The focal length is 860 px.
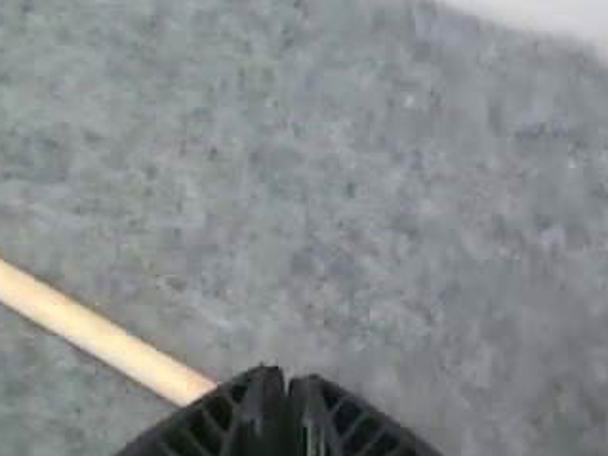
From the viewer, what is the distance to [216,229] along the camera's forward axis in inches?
5.28

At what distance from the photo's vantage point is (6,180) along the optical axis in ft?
0.43

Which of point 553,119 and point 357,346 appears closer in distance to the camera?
point 357,346

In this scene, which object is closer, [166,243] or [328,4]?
[166,243]

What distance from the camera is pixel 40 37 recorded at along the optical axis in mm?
151

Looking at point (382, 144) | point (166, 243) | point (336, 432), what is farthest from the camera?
point (382, 144)

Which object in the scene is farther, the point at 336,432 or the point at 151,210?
the point at 151,210

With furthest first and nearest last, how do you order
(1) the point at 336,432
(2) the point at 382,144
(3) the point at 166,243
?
(2) the point at 382,144 → (3) the point at 166,243 → (1) the point at 336,432

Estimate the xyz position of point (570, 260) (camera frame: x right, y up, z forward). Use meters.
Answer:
(0.046, -0.006, 0.145)

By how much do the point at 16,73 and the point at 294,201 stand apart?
50 mm

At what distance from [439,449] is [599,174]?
0.07 meters

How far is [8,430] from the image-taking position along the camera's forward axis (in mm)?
114

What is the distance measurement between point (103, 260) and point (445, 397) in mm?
54

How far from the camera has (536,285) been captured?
141 mm

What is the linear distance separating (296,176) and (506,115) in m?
0.05

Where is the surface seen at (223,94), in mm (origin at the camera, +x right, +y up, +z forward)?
(-14, 23, 152)

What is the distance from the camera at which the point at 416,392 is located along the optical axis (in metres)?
0.12

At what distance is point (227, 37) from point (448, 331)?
69 mm

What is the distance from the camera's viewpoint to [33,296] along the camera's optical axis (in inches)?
4.86

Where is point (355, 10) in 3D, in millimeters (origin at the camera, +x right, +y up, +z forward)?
(10, 43, 172)

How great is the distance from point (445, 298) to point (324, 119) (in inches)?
1.57

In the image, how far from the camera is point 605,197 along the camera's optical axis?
156 millimetres

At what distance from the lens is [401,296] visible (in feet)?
0.44
